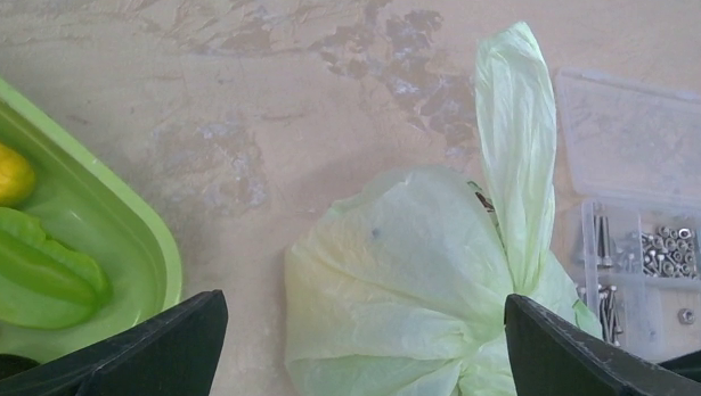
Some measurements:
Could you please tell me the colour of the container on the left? The container on the left is bright green.
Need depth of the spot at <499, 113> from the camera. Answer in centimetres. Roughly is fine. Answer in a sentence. It's 26cm away.
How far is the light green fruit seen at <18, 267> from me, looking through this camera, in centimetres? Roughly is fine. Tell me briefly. Maybe 29cm.
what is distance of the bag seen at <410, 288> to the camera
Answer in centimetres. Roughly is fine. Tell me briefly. 27cm or so.
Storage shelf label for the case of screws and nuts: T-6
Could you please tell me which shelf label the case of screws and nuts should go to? The case of screws and nuts should go to shelf T-6.
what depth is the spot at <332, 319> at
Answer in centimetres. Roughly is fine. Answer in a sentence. It's roughly 29cm from the lens.
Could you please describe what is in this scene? A tied plastic bag sits on a worn, pale surface in front of two dark gripper fingers. To its left is a green container holding a yellow item and a ridged green item, and to its right is an open clear plastic case with small metal screws and nuts.
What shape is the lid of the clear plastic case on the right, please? The lid of the clear case is rectangular.
